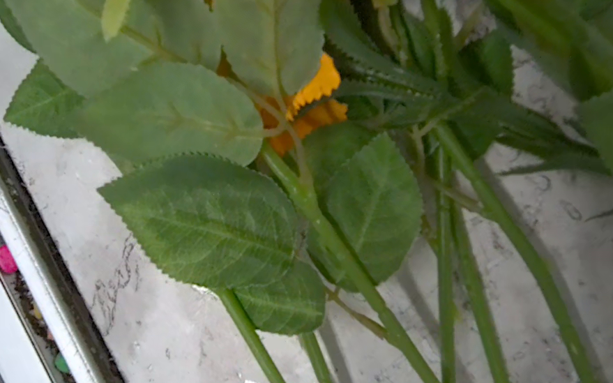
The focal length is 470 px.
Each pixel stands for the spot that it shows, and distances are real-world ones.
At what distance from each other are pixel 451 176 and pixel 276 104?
2.96 inches

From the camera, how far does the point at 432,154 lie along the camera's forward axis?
172 mm

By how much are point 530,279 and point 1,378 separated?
223 millimetres

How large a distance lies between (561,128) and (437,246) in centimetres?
5.7

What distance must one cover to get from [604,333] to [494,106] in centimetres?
8.9

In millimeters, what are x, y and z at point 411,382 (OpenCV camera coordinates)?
(40, 70, 185)

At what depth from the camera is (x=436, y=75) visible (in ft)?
0.56

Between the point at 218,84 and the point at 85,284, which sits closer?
the point at 218,84

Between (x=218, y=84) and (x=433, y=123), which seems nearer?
(x=218, y=84)

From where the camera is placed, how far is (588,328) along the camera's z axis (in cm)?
18.3

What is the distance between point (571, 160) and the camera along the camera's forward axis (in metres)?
0.17

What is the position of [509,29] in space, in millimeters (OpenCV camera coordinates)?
(67, -50, 168)

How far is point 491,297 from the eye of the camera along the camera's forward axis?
183mm

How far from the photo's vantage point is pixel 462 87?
17.0cm

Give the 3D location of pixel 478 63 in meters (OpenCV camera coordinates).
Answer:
(0.060, -0.042, 0.177)

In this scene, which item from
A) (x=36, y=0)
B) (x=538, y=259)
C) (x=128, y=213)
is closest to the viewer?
(x=36, y=0)

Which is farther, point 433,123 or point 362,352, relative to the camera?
point 362,352

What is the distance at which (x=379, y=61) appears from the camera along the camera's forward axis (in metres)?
0.15

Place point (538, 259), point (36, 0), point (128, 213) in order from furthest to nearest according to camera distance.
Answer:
point (538, 259) → point (128, 213) → point (36, 0)

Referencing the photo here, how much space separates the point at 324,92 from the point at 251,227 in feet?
0.14

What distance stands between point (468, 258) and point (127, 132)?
0.13 m

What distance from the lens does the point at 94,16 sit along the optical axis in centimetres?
12.0

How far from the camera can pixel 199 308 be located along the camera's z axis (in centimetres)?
18.7
